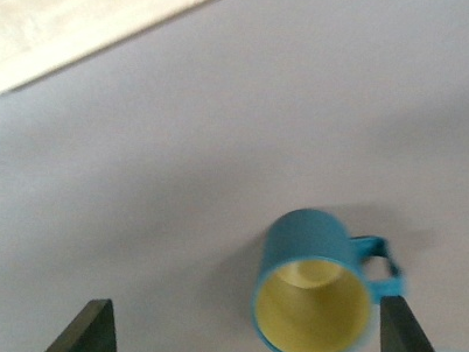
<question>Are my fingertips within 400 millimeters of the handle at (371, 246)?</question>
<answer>yes</answer>
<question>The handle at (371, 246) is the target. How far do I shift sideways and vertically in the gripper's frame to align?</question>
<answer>89 millimeters to the right, 53 millimeters down</answer>
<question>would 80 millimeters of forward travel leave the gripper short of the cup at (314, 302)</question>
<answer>yes</answer>
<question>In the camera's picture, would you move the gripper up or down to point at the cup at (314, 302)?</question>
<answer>down</answer>
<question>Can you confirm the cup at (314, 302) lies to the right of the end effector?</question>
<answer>yes</answer>
